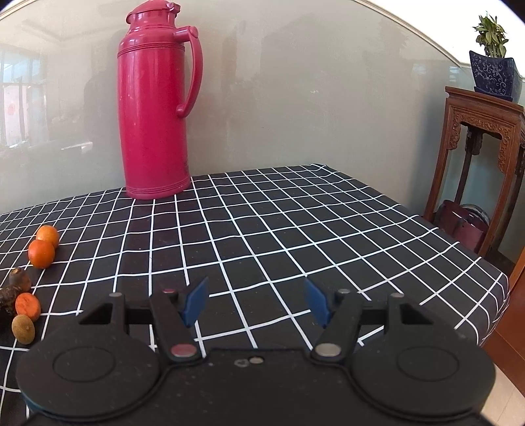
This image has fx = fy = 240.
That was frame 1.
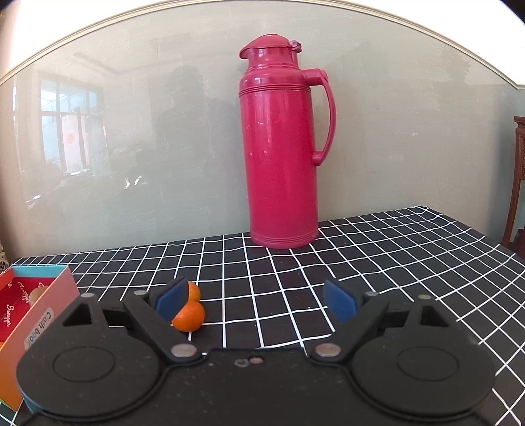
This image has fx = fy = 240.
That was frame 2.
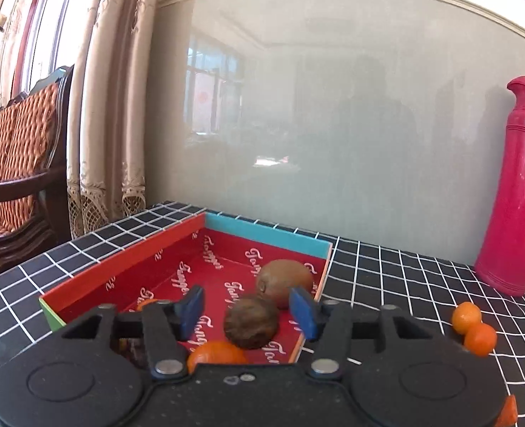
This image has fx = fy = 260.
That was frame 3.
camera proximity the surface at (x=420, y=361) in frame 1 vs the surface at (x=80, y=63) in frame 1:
The surface at (x=420, y=361) in frame 1
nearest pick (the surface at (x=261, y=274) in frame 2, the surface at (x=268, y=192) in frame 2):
The surface at (x=261, y=274) in frame 2
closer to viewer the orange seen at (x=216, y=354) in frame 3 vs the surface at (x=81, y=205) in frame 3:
The orange seen at (x=216, y=354) in frame 3
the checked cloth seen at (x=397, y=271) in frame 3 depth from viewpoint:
35.5 cm
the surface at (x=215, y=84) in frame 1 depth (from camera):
45.9 cm
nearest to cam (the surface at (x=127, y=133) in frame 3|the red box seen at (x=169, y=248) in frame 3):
The red box seen at (x=169, y=248) in frame 3
